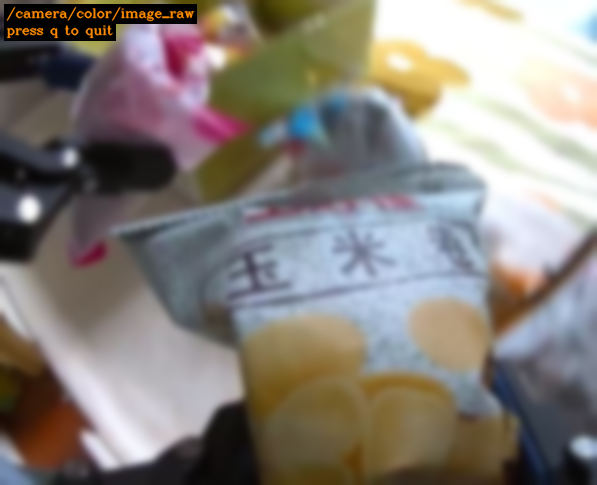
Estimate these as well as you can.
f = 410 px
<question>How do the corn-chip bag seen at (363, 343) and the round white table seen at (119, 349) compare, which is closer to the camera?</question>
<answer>The corn-chip bag</answer>
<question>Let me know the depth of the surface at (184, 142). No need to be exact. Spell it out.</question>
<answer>Fourteen centimetres</answer>
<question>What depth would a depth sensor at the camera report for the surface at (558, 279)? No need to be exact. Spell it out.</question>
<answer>Nineteen centimetres</answer>
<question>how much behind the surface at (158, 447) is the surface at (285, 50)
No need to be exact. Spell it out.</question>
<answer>Five centimetres</answer>
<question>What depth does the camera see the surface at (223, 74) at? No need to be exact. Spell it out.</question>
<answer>Twenty-six centimetres</answer>
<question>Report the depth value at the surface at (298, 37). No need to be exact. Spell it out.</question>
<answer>Twenty-nine centimetres</answer>
